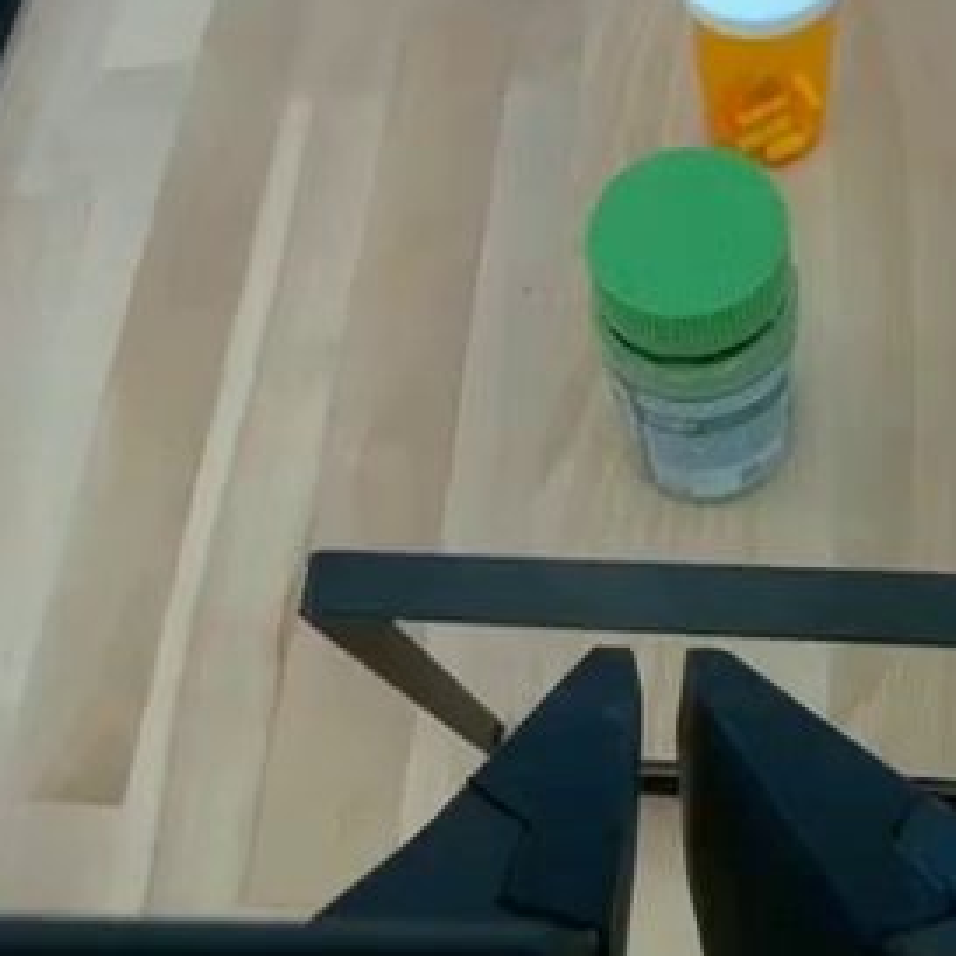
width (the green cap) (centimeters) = 4.2
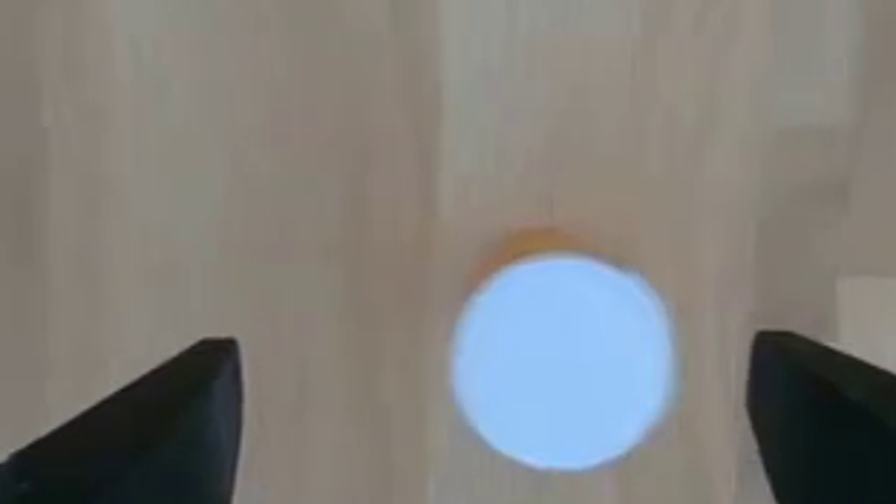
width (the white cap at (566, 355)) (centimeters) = 4.6
